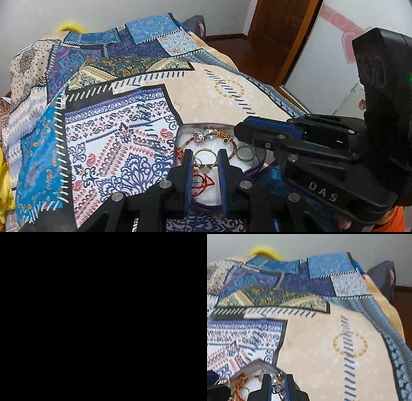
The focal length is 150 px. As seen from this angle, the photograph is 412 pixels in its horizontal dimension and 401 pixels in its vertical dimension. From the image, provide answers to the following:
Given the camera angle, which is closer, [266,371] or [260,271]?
[266,371]

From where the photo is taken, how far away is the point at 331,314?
28.2 cm

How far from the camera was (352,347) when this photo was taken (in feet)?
0.696

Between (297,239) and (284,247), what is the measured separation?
0.139 meters

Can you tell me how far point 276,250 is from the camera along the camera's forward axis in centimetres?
128.4

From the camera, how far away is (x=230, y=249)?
122.7 centimetres

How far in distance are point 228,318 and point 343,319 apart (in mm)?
218

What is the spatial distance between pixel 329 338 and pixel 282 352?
2.93 inches

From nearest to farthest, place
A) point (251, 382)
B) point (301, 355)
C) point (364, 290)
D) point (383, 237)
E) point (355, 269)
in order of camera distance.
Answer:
point (251, 382), point (301, 355), point (364, 290), point (355, 269), point (383, 237)

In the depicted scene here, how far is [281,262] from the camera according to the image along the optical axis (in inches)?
31.07

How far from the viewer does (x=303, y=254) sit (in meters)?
1.327

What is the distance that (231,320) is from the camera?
26.7cm

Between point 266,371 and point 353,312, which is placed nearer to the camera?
point 266,371

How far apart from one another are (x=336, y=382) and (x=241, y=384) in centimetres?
11.4

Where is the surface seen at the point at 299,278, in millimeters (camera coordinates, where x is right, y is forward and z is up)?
(-35, 622, 160)

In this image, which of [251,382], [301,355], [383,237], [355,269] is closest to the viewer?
[251,382]

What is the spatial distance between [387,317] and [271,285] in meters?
0.424

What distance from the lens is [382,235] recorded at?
117.6cm

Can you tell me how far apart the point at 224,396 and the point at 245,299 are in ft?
0.785

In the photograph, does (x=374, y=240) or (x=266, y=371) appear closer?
(x=266, y=371)

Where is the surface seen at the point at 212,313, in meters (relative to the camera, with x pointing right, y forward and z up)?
(-0.202, 0.276, 0.015)

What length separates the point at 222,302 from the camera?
0.971 feet

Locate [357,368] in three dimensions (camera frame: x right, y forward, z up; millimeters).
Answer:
(65, 183, -62)
